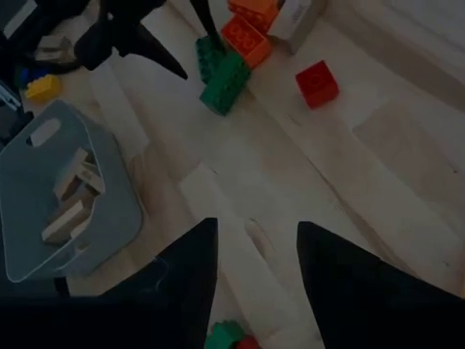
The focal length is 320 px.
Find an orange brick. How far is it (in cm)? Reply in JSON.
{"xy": [249, 42], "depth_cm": 35.9}
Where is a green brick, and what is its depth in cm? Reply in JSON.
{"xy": [225, 87], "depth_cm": 34.6}
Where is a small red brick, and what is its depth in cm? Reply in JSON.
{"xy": [318, 83], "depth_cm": 30.1}
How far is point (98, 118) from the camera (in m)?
0.478
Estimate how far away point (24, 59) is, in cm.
60.8
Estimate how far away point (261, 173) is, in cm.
32.7
